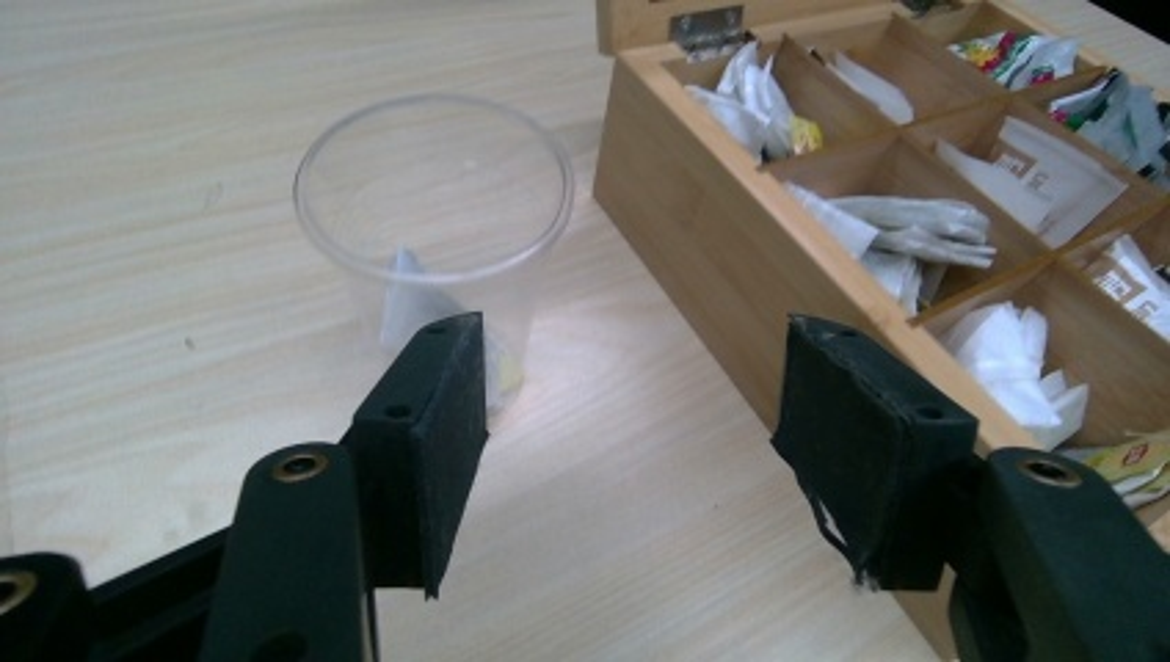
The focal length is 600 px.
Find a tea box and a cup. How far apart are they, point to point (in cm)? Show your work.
Tea box: at (718, 241), depth ≈ 21.8 cm
Cup: at (434, 230), depth ≈ 20.3 cm
Offset across the image ≈ 10.0 cm
Depth offset = 21.8 - 20.3 = 1.5 cm
Distance = √(offset across the image² + depth offset²) = √(10.0² + 1.5²) = 10.1 cm
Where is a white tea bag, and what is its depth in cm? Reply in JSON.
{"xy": [415, 304], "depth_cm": 14.9}
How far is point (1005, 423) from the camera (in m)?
0.151
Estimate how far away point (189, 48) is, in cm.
33.5
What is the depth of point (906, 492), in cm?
7.3
